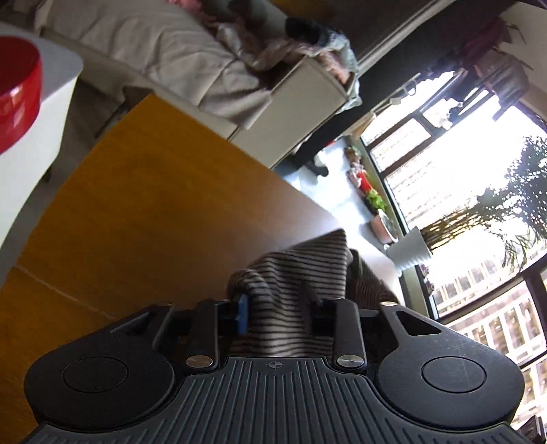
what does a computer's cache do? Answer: It keeps frequently used data close at hand so it can be accessed faster.
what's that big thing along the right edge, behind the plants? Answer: a window
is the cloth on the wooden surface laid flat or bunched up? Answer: bunched up
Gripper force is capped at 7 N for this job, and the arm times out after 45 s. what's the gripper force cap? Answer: 7 N
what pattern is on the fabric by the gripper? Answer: thin light stripes on dark
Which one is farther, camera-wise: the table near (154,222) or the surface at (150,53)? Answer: the surface at (150,53)
